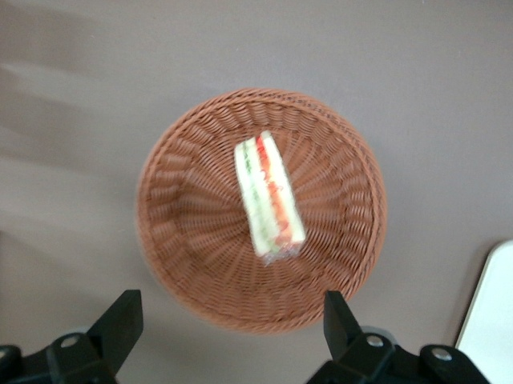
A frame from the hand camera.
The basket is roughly 11.3 inches across.
